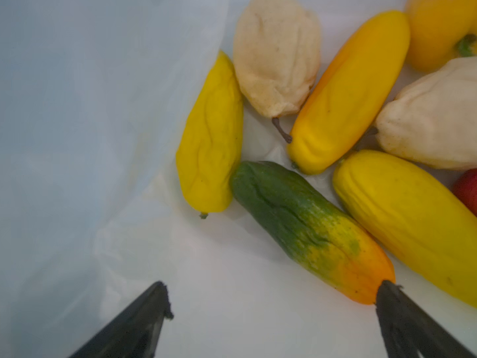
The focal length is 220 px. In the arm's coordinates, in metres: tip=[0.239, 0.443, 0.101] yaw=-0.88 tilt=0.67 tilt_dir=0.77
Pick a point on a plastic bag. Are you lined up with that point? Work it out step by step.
Plastic bag: at (74, 61)
Spot straight below the gripper: (273, 258)
Gap right in the picture ≈ -0.203 m
Gap up in the picture ≈ 0.175 m
Picture right, in the arm's axes = (cos(yaw), sin(yaw)) = (cos(-0.88), sin(-0.88)) = (0.637, -0.771)
Picture up, in the arm's axes = (-sin(yaw), cos(yaw)) = (0.771, 0.637)
Move = gap right × picture right + gap up × picture up = -0.203 × (0.637, -0.771) + 0.175 × (0.771, 0.637) = (0.006, 0.268) m
New position = tip + move = (0.239, 0.443) + (0.006, 0.268) = (0.245, 0.711) m
Distance to move = √(0.006² + 0.268²) = 0.268 m
Lined up (within 0.02 m)? 0.268 ≥ 0.02, so no
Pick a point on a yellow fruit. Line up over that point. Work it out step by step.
Yellow fruit: at (395, 199)
Spot straight below the gripper: (273, 258)
Gap right in the picture ≈ 0.080 m
Gap up in the picture ≈ 0.042 m
Picture right, in the arm's axes = (cos(yaw), sin(yaw)) = (cos(-0.88), sin(-0.88)) = (0.637, -0.771)
Picture up, in the arm's axes = (-sin(yaw), cos(yaw)) = (0.771, 0.637)
Move = gap right × picture right + gap up × picture up = 0.080 × (0.637, -0.771) + 0.042 × (0.771, 0.637) = (0.083, -0.035) m
New position = tip + move = (0.239, 0.443) + (0.083, -0.035) = (0.322, 0.408) m
Distance to move = √(0.083² + (-0.035)²) = 0.090 m
Lined up before the move (within 0.02 m)? 0.090 ≥ 0.02, so no
